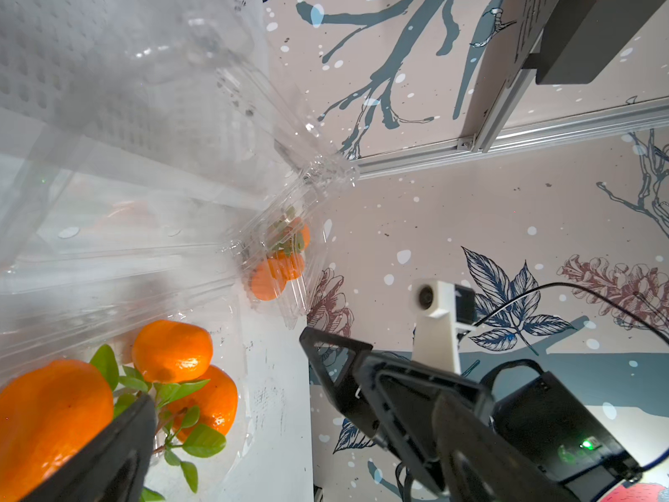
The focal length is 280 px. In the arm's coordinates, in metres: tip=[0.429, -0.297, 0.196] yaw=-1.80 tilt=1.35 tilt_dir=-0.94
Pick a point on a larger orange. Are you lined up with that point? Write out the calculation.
Larger orange: pixel (173, 347)
Spot straight below the gripper: (37, 391)
Offset right in the picture ≈ 0.081 m
Offset up in the picture ≈ 0.021 m
Picture right, in the arm's axes = (cos(yaw), sin(yaw)) = (cos(-1.80), sin(-1.80)) = (-0.227, -0.974)
Picture up, in the arm's axes = (-sin(yaw), cos(yaw)) = (0.974, -0.227)
Move = offset right · picture right + offset up · picture up = 0.081 · (-0.227, -0.974) + 0.021 · (0.974, -0.227) = (0.002, -0.084) m
Target = tip + move = (0.429, -0.297) + (0.002, -0.084) = (0.431, -0.381) m
Length of the move = √(0.002² + (-0.084)²) = 0.084 m
Lined up (within 0.02 m)? 0.084 ≥ 0.02, so no
